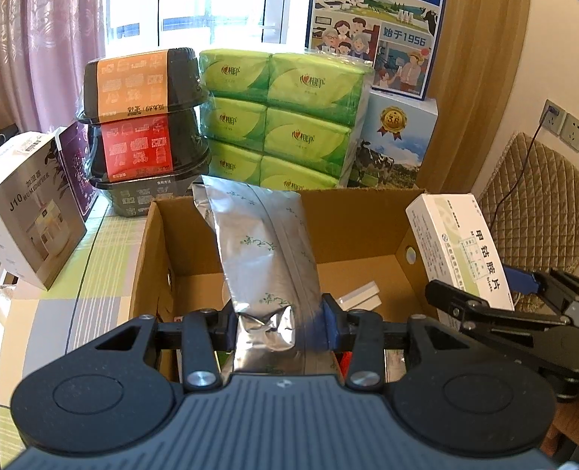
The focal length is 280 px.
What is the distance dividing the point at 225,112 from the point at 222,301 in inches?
11.40

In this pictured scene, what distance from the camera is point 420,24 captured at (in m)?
0.32

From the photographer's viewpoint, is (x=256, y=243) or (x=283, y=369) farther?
(x=256, y=243)

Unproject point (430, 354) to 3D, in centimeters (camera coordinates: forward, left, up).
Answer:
(6.7, -4.1, -3.4)

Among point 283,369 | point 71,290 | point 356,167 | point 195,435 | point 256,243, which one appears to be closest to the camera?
point 195,435

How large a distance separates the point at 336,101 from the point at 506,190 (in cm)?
69.7

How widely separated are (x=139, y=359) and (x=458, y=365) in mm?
86

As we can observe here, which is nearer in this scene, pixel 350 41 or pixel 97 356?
pixel 97 356

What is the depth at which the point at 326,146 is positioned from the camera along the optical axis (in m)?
0.37

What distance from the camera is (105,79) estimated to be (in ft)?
0.85

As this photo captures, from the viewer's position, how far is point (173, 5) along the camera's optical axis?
3.264 feet

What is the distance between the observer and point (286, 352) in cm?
9.9

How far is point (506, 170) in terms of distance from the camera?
2.140 ft

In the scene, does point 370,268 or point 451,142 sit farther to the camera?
point 451,142

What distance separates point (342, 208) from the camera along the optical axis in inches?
12.59

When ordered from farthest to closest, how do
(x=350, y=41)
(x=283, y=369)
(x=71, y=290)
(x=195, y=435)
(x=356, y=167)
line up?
(x=356, y=167) > (x=350, y=41) > (x=71, y=290) > (x=283, y=369) > (x=195, y=435)

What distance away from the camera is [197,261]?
13.07 inches

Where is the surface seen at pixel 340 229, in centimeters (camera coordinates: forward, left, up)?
(34.6, -6.3, 0.6)

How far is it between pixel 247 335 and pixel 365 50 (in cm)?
45.4

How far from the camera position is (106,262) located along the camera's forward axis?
13.60 inches

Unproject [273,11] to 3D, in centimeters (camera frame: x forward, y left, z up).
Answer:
(112.3, 7.6, 117.5)

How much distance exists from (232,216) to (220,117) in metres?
0.36

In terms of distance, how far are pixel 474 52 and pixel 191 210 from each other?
0.75 metres
